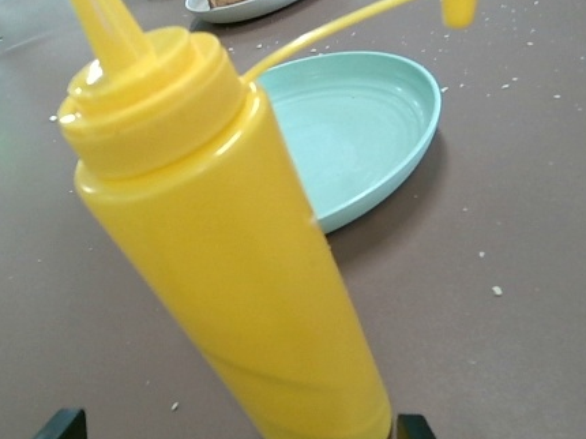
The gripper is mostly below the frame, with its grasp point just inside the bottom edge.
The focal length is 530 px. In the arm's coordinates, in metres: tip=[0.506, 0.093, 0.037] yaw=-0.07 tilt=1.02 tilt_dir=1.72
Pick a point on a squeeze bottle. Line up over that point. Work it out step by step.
Squeeze bottle: at (225, 258)
Where the gripper would land: (246, 424)
Gap right in the image ≈ 0.023 m (as if seen from straight overhead; perspective puts the point's pixel left of the landing spot)
Gap up in the image ≈ -0.003 m
Image right, in the arm's axes = (cos(yaw), sin(yaw)) = (cos(-0.07), sin(-0.07)) = (0.998, -0.070)
Image up, in the arm's axes = (-sin(yaw), cos(yaw)) = (0.070, 0.998)
Move = gap right · image right + gap up · image up = 0.023 · (0.998, -0.070) + (-0.003) · (0.070, 0.998) = (0.023, -0.005) m
Target = tip + move = (0.506, 0.093) + (0.023, -0.005) = (0.529, 0.088) m
Length of the move = √(0.023² + (-0.005)²) = 0.024 m
Lined up to begin with (within 0.02 m)? 0.024 ≥ 0.02, so no
